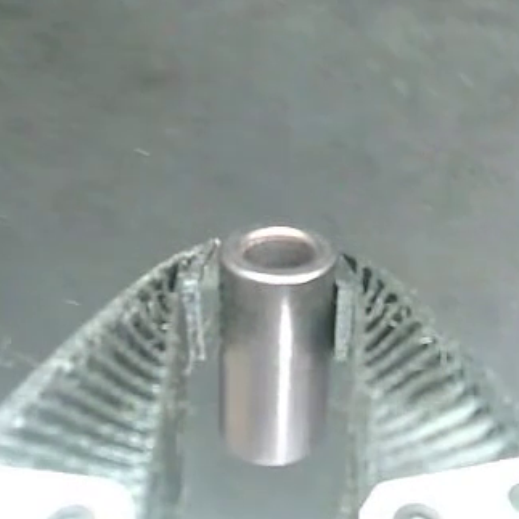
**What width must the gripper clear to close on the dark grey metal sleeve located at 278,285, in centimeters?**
I'd put it at 1.9 cm.

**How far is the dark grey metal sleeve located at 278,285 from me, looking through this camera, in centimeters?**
The depth is 11.4 cm.

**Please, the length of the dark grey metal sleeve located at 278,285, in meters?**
0.040 m or so.

